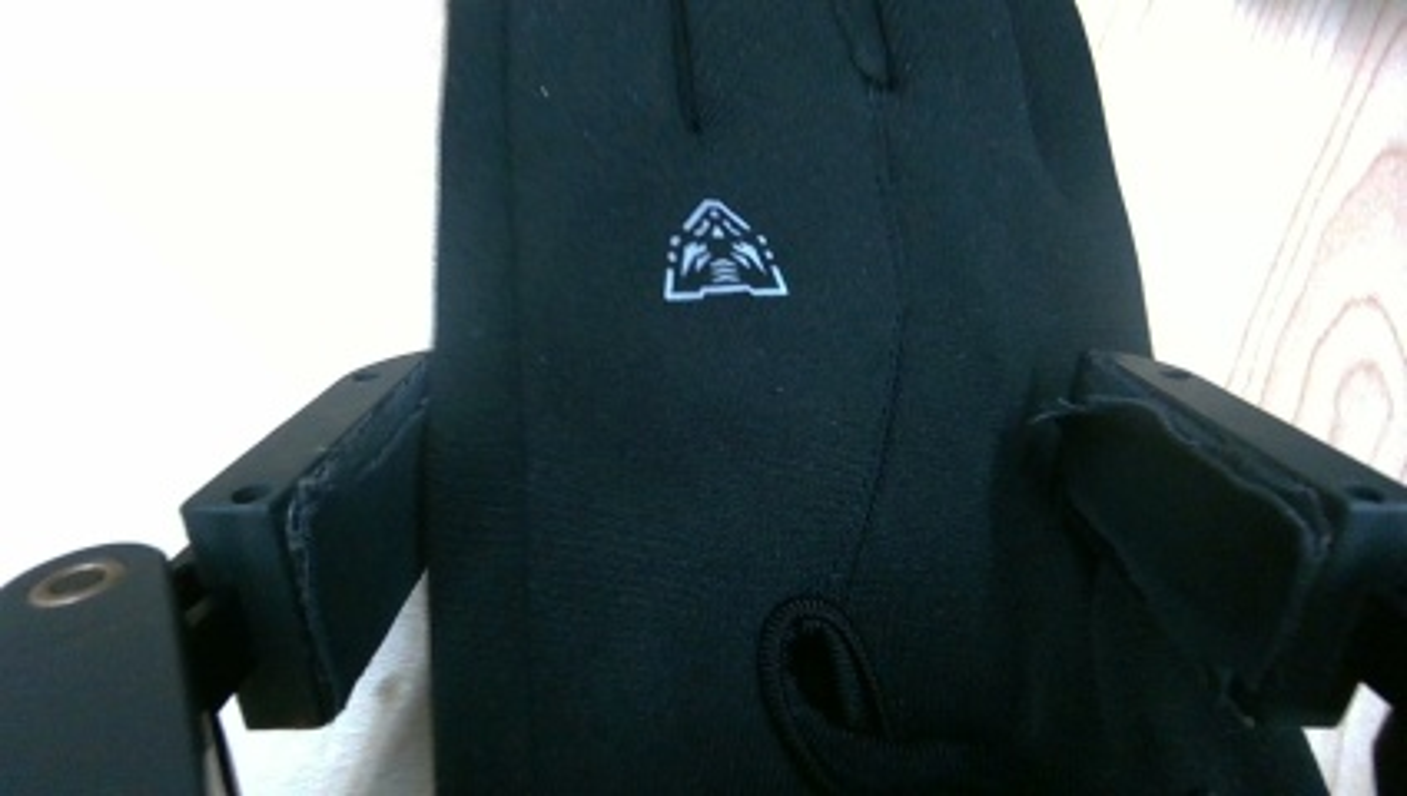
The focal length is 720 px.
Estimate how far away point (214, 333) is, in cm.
10.3
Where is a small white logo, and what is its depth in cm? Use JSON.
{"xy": [721, 253], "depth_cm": 10.1}
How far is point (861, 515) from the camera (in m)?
0.092
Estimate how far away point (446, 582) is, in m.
0.084
